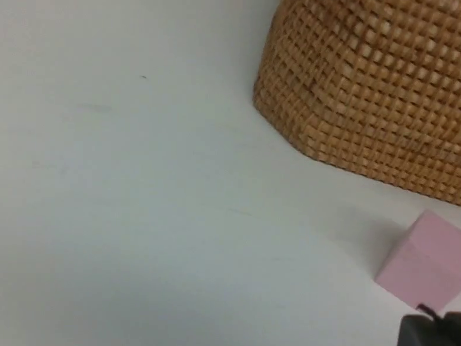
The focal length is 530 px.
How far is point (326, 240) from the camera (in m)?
0.29
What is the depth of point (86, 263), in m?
0.23
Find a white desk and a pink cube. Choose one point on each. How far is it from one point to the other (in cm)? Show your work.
White desk: at (82, 235), depth ≈ 24.1 cm
Pink cube: at (429, 262), depth ≈ 25.3 cm
Difference in the image plane ≈ 16.2 cm
Depth difference = 25.3 − 24.1 = 1.2 cm
Total distance = √(difference in the image plane² + depth difference²) = √(16.2² + 1.2²) = 16.2 cm
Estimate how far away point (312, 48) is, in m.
0.30
